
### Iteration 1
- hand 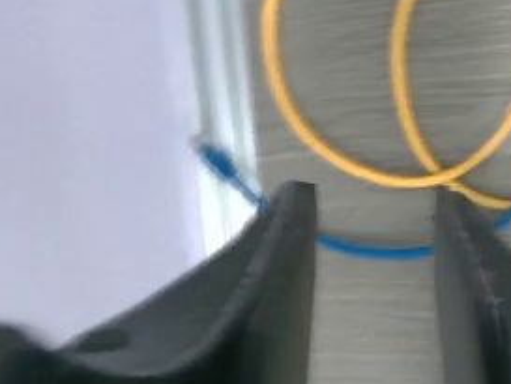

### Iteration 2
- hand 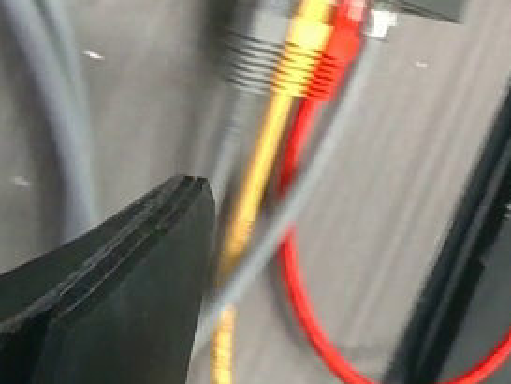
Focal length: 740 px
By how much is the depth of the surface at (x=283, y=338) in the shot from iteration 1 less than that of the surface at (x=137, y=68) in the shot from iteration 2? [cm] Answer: 10.2 cm
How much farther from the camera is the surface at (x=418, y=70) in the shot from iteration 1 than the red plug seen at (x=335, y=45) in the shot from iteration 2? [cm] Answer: 20.4 cm
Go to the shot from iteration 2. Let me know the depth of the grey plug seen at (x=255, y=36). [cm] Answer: 19.3 cm
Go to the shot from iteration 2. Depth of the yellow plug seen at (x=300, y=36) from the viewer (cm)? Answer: 20.2 cm
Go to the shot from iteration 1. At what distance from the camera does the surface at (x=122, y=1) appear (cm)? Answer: 46.0 cm
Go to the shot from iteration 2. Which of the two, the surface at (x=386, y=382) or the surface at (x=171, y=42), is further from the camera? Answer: The surface at (x=386, y=382)
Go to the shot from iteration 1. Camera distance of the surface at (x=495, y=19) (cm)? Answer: 39.0 cm
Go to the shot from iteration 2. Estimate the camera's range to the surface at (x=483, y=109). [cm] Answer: 29.7 cm
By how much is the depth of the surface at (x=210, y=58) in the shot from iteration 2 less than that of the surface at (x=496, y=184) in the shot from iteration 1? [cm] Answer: 19.9 cm
